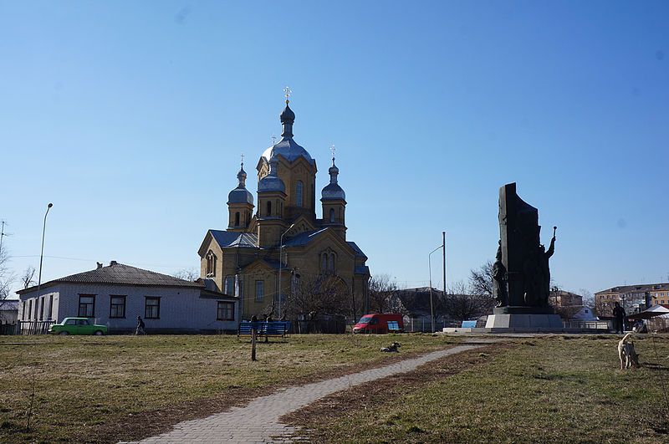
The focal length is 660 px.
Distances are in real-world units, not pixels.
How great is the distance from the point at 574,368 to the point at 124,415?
8713mm

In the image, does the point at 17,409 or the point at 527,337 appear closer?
the point at 17,409

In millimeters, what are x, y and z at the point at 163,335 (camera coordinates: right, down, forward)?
(-9420, 6264, 36250)

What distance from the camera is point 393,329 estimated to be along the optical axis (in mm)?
42438

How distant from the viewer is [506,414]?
26.9ft

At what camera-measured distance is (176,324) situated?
4494 cm

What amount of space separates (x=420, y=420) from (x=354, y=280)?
5919 cm

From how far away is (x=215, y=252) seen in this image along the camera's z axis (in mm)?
65625

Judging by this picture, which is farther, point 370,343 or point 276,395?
point 370,343

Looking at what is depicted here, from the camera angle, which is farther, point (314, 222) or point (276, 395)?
point (314, 222)

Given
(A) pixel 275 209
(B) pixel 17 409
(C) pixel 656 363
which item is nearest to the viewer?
(B) pixel 17 409

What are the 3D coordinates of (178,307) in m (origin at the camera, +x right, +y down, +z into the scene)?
(-10.73, 5.87, 45.28)

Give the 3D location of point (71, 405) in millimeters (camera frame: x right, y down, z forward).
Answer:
(-3781, 2633, 9461)

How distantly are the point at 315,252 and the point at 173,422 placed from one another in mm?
53174

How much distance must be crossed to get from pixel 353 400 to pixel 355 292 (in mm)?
56939

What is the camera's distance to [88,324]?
122ft

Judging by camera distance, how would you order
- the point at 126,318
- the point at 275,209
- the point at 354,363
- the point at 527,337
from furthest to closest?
the point at 275,209
the point at 126,318
the point at 527,337
the point at 354,363

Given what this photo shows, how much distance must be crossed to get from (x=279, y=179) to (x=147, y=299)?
23840 mm

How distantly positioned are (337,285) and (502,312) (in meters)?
32.9

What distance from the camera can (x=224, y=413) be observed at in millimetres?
8961

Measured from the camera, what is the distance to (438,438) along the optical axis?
707 cm

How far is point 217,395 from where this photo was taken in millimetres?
10656

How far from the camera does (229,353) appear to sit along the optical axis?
19891 mm
